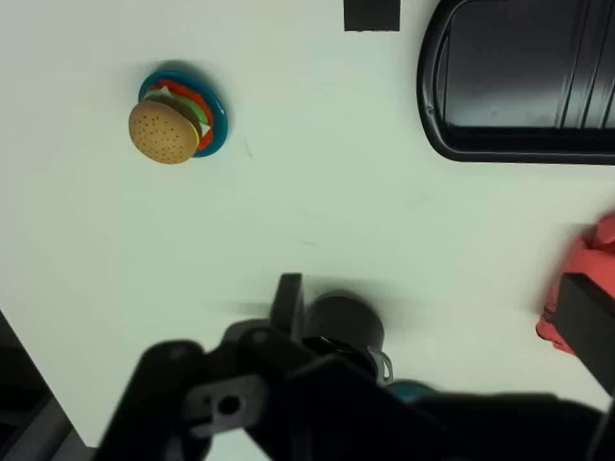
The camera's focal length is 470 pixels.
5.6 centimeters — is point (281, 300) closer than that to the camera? nope
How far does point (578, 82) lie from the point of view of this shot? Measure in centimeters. 40.0
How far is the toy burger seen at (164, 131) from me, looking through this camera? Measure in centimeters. 45.5
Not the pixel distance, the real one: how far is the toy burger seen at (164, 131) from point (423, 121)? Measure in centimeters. 24.4
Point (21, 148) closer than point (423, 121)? nope
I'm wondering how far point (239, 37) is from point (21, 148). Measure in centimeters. 33.0
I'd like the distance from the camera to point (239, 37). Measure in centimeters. 45.7
